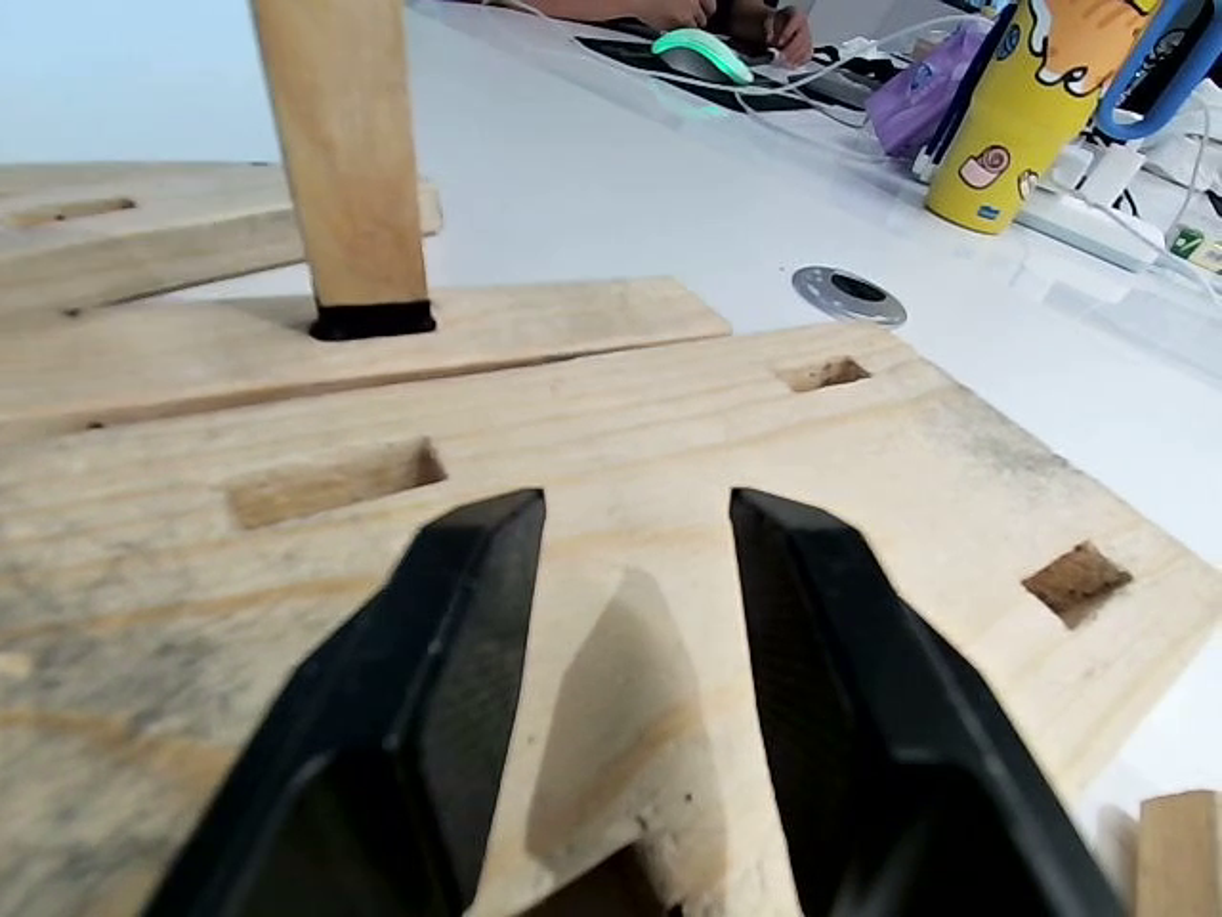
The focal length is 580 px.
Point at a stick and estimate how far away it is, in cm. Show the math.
Pixel: (342, 136)
Endpoints: (284, 172), (415, 159)
Size in the image = sqrt((415 - 284)^2 + (172 - 159)^2) = 132 px
Physical size: about 2.7 cm
Distance = focal length * physical size / size in the image = 580 * 2.7 / 132 = 11.9 cm
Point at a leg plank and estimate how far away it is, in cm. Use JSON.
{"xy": [193, 354], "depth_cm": 12.6}
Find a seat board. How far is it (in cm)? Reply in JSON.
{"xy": [917, 438], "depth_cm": 16.5}
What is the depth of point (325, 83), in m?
0.11
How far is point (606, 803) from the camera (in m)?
0.08
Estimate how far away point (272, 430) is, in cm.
11.4
